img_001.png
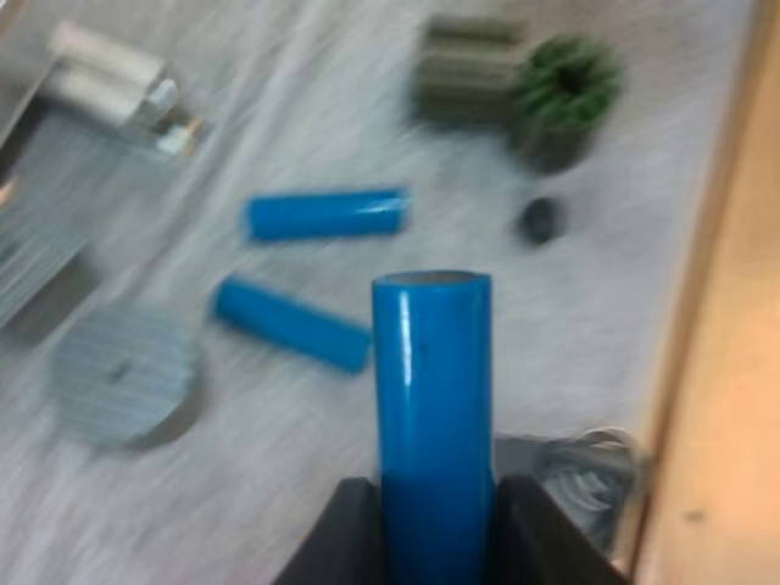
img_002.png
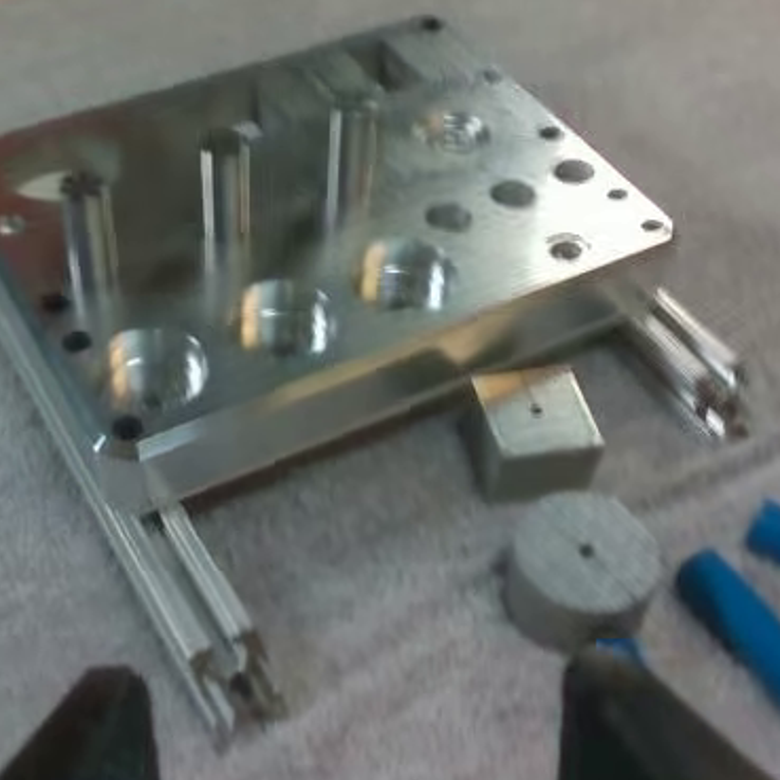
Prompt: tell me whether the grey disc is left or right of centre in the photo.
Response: right

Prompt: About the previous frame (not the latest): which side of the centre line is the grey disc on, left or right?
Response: left

